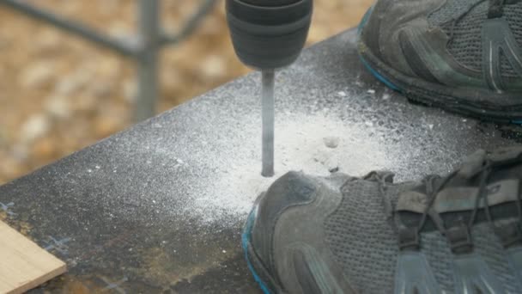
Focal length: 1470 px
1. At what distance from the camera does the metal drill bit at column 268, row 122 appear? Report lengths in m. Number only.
0.782
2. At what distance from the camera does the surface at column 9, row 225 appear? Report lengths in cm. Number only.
75.8
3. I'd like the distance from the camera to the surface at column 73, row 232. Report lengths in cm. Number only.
75.5
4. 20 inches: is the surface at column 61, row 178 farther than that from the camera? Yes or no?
yes
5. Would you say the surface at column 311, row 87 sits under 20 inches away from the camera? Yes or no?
no
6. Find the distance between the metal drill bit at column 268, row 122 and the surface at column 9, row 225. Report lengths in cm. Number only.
14.6
